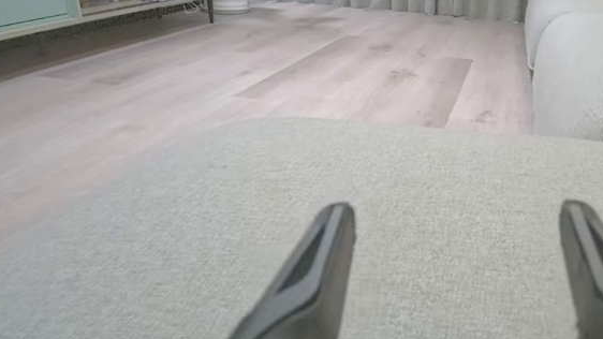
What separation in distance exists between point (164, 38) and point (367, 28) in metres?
1.049

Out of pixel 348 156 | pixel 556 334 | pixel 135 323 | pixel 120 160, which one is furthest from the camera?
pixel 120 160

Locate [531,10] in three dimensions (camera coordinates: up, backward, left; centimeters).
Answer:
(76.0, -228.8, -105.5)

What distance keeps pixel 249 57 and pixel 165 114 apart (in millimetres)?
747

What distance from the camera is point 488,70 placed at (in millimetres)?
2137

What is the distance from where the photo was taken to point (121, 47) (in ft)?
8.239

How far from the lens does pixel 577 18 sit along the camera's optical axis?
1.284m

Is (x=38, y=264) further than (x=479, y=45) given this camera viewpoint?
No

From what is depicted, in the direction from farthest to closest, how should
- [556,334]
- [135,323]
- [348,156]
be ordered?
1. [348,156]
2. [135,323]
3. [556,334]

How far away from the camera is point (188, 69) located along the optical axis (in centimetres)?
218.2

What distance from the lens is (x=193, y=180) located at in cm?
42.1

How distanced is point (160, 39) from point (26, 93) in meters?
0.886

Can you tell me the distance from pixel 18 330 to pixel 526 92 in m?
1.861

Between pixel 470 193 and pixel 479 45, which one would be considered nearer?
pixel 470 193

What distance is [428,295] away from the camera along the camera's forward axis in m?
0.259

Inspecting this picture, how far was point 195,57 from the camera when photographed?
2343mm

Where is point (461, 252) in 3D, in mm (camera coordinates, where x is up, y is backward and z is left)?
(-47, -286, -89)

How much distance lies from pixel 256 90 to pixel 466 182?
1.586 metres

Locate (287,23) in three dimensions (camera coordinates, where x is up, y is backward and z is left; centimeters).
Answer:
(82.5, -309.0, 7.1)

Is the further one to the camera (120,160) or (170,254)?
(120,160)

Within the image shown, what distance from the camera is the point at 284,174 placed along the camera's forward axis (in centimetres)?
41.0

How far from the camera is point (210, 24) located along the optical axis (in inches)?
119.13

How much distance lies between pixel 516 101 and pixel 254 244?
164.2cm
